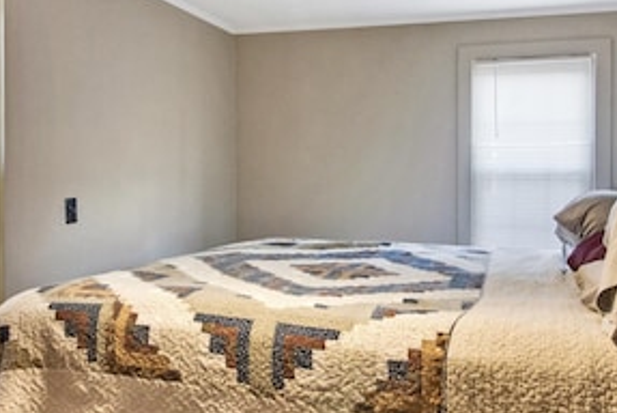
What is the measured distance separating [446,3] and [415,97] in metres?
0.74

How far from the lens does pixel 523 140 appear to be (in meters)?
4.15

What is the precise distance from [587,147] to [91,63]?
126 inches

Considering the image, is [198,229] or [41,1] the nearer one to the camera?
[41,1]

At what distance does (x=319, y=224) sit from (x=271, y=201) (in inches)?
17.0

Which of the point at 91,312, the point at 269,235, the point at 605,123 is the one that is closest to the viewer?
the point at 91,312

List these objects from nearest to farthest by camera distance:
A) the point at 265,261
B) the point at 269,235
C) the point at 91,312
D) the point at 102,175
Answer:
the point at 91,312, the point at 265,261, the point at 102,175, the point at 269,235

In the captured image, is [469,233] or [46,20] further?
[469,233]

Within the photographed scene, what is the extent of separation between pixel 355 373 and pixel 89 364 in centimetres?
79

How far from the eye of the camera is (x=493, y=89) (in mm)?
4174

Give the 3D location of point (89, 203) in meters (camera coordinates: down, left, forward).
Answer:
(-0.03, 1.16, 3.21)

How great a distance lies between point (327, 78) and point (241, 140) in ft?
2.82

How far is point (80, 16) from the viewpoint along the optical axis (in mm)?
3117

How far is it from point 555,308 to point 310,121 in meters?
3.16

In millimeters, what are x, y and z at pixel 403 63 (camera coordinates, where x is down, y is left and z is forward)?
(-1065, -704, 4354)

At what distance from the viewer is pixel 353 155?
178 inches

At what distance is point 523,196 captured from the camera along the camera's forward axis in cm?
416

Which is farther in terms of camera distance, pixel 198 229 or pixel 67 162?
pixel 198 229

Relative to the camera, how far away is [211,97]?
444 centimetres

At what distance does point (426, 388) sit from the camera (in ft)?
4.67

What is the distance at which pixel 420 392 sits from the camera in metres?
1.43

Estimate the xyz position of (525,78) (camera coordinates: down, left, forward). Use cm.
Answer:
(-90, -153, 411)

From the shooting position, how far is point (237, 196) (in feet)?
15.9
